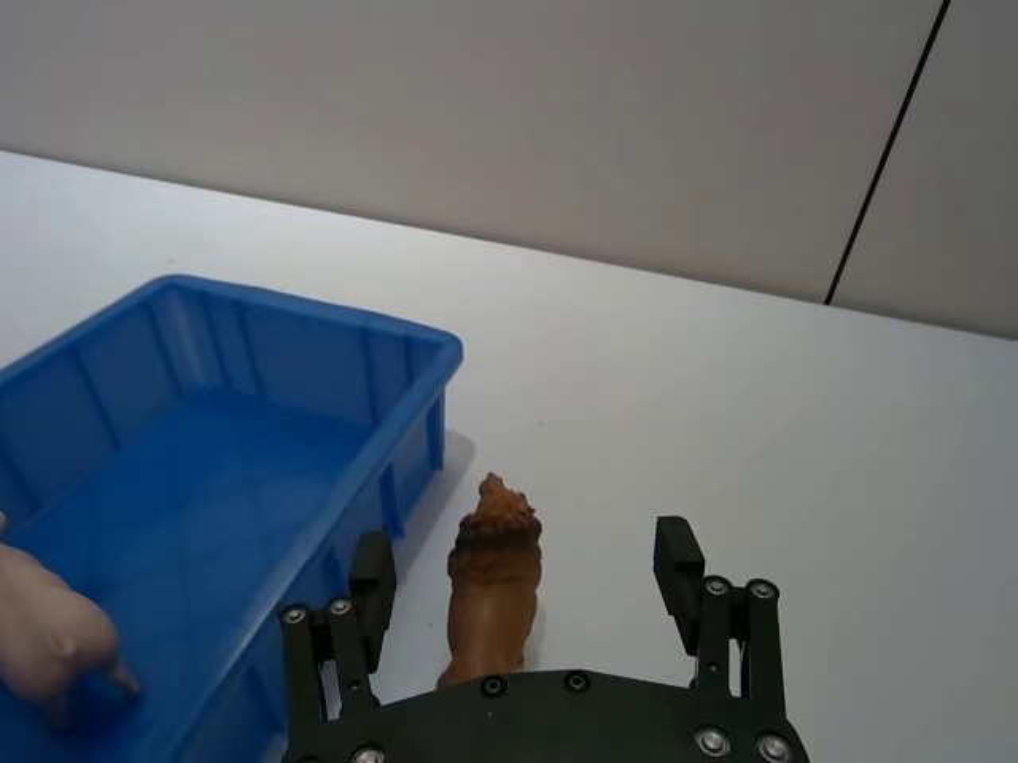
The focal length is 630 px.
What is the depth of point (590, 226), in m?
0.528
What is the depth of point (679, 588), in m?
0.153
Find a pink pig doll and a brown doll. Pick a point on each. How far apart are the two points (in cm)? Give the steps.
Pink pig doll: at (58, 636), depth ≈ 19.5 cm
Brown doll: at (497, 552), depth ≈ 22.1 cm
Difference in the image plane ≈ 13.9 cm
Depth difference = 22.1 − 19.5 = 2.6 cm
Total distance = √(difference in the image plane² + depth difference²) = √(13.9² + 2.6²) = 14.1 cm
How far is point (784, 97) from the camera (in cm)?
42.9
